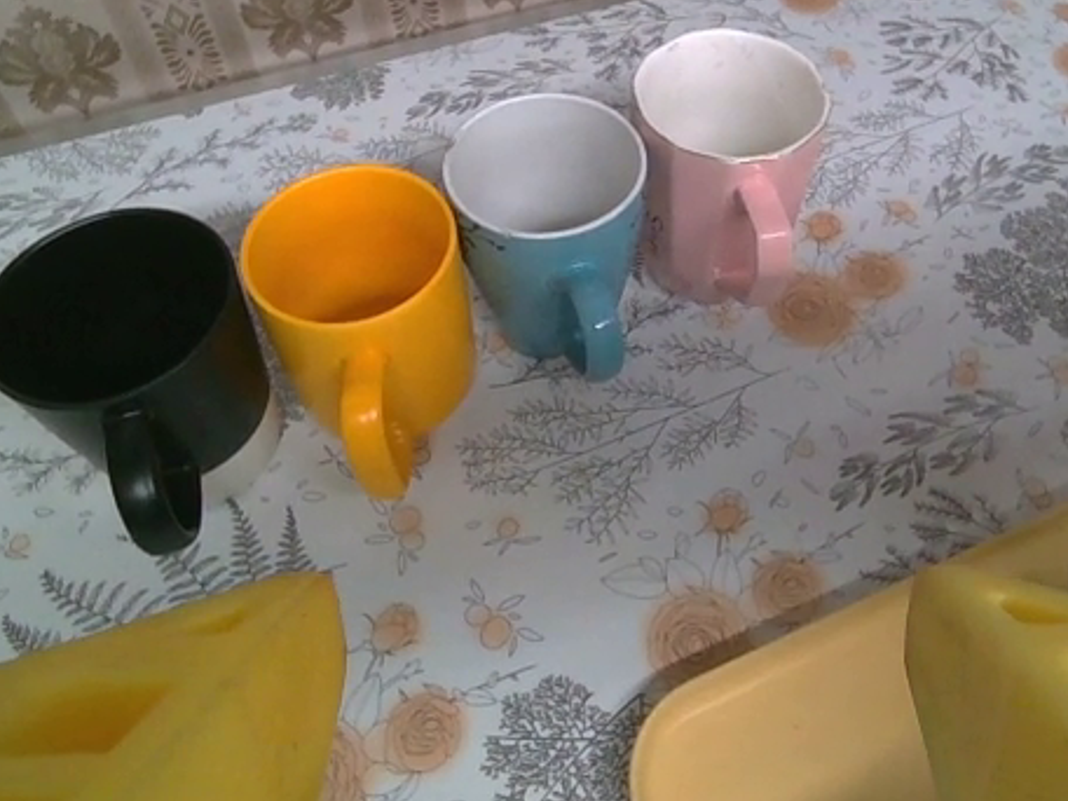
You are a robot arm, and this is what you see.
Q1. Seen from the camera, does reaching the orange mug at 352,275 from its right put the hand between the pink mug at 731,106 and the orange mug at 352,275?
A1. yes

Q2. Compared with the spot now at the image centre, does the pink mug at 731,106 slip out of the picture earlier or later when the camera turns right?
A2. later

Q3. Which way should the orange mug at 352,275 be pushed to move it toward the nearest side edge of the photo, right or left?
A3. left

